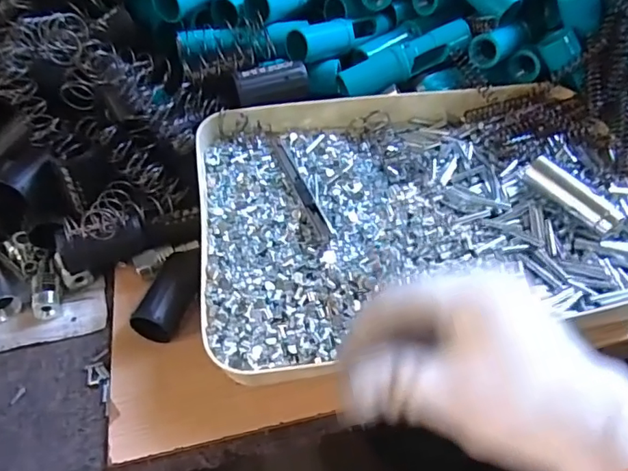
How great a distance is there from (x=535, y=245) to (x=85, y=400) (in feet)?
1.078

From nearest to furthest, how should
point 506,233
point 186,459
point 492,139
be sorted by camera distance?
point 186,459
point 506,233
point 492,139

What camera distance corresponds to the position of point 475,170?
1.385ft

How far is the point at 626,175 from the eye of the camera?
399 millimetres

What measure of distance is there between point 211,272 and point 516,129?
27.4 cm

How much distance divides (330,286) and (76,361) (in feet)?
0.650

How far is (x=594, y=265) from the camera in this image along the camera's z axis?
0.353m

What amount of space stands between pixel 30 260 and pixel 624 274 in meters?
0.444

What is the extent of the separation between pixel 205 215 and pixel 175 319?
0.250 feet

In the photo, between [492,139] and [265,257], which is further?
[492,139]

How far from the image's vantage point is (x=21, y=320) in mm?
406

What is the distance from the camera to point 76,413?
35.6 centimetres

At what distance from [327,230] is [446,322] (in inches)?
5.97

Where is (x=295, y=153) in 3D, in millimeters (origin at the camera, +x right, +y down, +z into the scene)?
(-15, -68, 436)

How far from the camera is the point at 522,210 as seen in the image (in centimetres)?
38.4

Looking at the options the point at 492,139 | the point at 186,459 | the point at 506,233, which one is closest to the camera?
the point at 186,459

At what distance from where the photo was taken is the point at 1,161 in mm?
437

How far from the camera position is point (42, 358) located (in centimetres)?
38.6

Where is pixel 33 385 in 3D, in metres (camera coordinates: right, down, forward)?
(-0.198, 0.106, 0.372)

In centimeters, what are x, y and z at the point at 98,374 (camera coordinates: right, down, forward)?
(-15.2, 9.8, 37.2)

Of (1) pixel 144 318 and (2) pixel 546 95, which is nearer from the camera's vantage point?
(1) pixel 144 318

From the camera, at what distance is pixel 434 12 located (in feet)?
1.618
